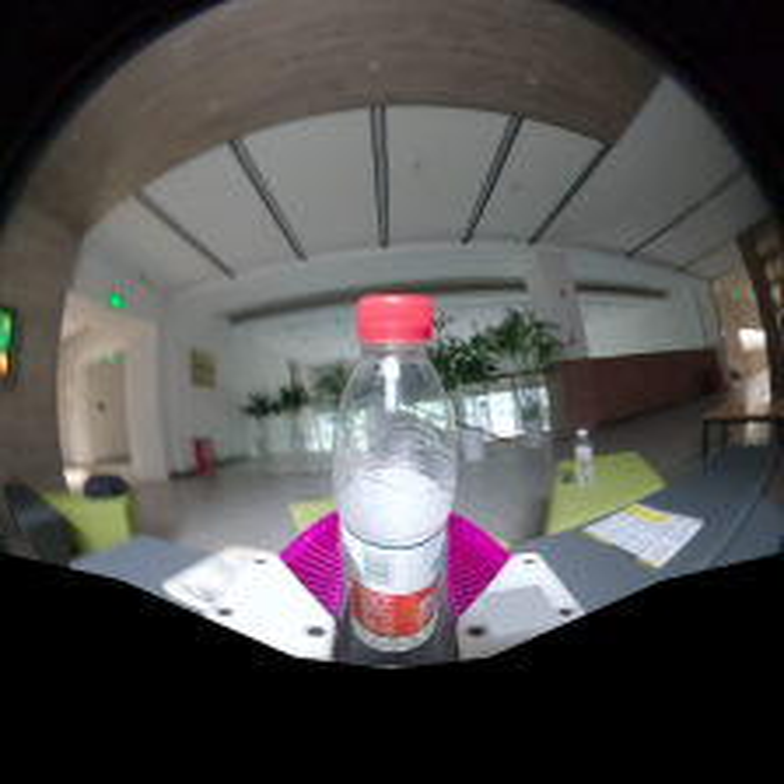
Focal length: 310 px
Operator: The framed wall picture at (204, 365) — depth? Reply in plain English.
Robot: The framed wall picture at (204, 365) has a depth from the camera of 505.8 centimeters.
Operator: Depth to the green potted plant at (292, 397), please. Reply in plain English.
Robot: The green potted plant at (292, 397) sits 611.0 centimeters from the camera.
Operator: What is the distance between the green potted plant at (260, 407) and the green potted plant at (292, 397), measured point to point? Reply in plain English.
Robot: The distance separating the green potted plant at (260, 407) and the green potted plant at (292, 397) is roughly 83.9 centimeters.
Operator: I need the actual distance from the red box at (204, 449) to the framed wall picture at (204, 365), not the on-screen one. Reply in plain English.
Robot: In the real scene, the red box at (204, 449) and the framed wall picture at (204, 365) are separated by 162.9 centimeters, point to point.
